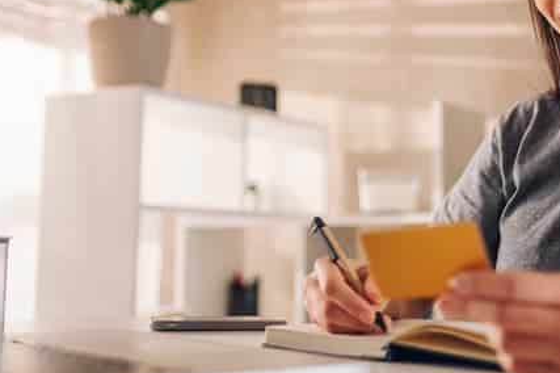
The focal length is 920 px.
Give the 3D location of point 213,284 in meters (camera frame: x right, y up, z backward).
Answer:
(-0.25, -0.37, -3.57)

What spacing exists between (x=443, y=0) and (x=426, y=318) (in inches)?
81.3

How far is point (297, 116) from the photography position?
12.0ft

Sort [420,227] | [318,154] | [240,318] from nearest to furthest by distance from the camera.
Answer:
[420,227]
[240,318]
[318,154]

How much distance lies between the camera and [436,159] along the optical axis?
109 inches

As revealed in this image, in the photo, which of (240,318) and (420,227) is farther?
(240,318)

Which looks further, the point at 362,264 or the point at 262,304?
the point at 262,304

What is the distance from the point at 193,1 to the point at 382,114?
1.08 metres

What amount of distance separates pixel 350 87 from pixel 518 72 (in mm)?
692

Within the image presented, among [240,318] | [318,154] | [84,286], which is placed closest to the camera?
[240,318]

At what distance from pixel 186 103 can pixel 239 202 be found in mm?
505

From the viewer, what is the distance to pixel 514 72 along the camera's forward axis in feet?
10.1

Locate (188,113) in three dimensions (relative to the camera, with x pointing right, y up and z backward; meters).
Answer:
(-0.30, 0.24, -3.07)

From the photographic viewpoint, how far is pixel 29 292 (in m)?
3.24

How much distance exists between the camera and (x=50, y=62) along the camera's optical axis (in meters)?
3.38

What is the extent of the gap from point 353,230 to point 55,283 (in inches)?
38.6

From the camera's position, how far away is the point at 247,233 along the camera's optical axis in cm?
369

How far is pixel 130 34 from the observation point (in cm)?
297

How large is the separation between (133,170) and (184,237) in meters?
0.72

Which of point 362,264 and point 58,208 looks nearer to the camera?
point 362,264

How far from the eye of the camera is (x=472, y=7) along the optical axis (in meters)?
3.20

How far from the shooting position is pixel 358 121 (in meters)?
3.47

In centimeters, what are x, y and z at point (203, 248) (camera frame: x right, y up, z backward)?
(-28, -23, -355)
